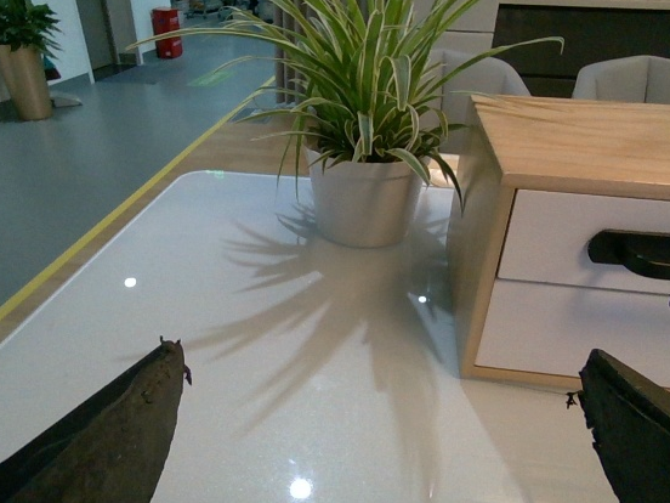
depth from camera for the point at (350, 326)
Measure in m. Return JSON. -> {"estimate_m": 0.534}
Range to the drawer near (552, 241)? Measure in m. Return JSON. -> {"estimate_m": 0.378}
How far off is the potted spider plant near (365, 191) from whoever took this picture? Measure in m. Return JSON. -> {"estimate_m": 0.617}
